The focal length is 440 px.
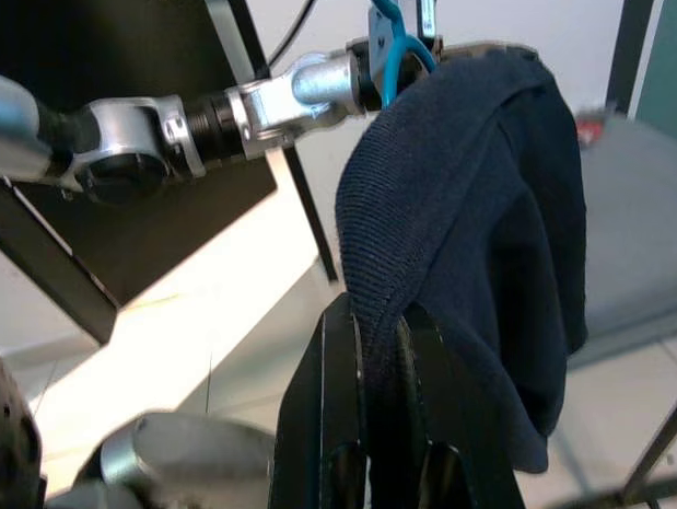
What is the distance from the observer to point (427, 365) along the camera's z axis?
0.073 m

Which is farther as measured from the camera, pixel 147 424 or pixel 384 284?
pixel 147 424

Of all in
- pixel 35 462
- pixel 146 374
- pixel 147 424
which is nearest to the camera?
pixel 35 462

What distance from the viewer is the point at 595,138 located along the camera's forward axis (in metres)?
0.941

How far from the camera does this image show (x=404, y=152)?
99mm

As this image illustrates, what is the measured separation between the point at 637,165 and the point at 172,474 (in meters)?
0.971

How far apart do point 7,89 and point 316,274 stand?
1.072 meters

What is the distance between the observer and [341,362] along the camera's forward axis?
2.88 inches

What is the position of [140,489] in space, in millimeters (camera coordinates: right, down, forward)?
(-160, 189, 356)

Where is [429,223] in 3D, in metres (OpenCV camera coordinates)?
(0.019, -0.007, 0.094)

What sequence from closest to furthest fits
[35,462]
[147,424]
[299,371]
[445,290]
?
[299,371], [445,290], [35,462], [147,424]

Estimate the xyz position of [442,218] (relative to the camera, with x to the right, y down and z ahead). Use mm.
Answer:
(23, -8, 98)

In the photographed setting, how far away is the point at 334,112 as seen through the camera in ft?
1.190

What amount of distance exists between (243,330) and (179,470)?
0.875 meters

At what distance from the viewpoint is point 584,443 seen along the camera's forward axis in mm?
841

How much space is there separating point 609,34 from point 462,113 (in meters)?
1.105

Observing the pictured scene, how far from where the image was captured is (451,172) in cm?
10.6

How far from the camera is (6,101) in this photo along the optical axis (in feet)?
0.929

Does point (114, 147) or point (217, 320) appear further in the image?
point (217, 320)

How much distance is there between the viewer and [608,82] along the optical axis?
1020mm

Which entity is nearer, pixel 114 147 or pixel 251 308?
pixel 114 147

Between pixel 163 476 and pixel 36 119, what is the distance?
290 millimetres

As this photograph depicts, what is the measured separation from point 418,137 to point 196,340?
125.0 centimetres
